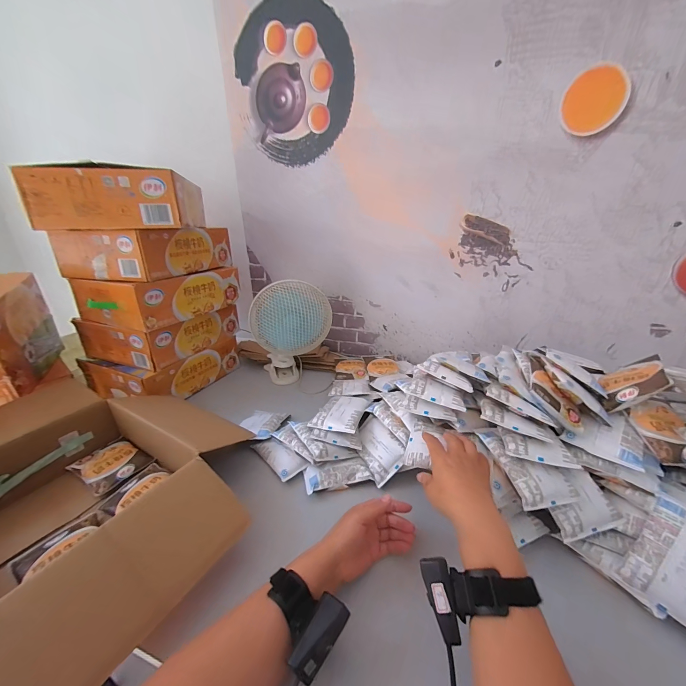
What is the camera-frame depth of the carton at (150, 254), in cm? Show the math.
Edge pixels: (54, 256), (231, 251)
Physical size across the view ≈ 47.1 cm
Size in the image = sqrt((231 - 54)^2 + (256 - 251)^2) = 177 px
Focal length ≈ 300 px
Depth = focal length * physical size / size in the image = 300 * 47.1 / 177 = 79.8 cm
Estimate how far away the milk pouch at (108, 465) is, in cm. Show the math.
Edge pixels: (66, 467), (152, 459)
Physical size across the view ≈ 17.1 cm
Size in the image = sqrt((152 - 66)^2 + (467 - 459)^2) = 86 px
Depth = focal length * physical size / size in the image = 300 * 17.1 / 86 = 59.7 cm
